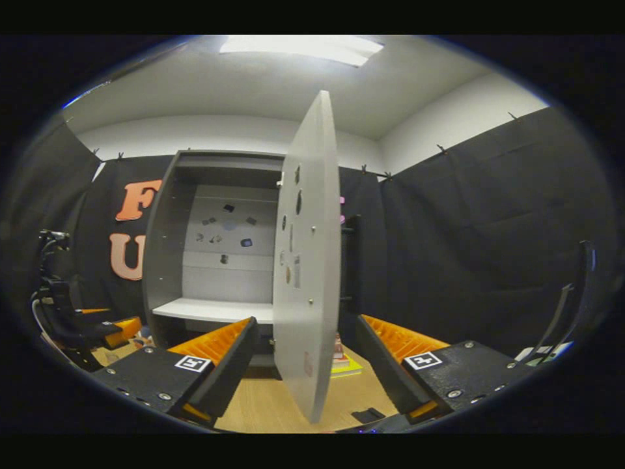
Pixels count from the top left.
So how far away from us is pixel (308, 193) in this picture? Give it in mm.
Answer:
About 252 mm.
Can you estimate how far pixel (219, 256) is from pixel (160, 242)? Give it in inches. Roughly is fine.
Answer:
About 12 in.
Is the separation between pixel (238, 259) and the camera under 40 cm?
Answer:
No.
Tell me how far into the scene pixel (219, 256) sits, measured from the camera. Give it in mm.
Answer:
About 793 mm.
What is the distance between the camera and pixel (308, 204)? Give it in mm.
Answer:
About 245 mm.
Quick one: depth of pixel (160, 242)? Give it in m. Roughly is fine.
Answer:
About 0.51 m.
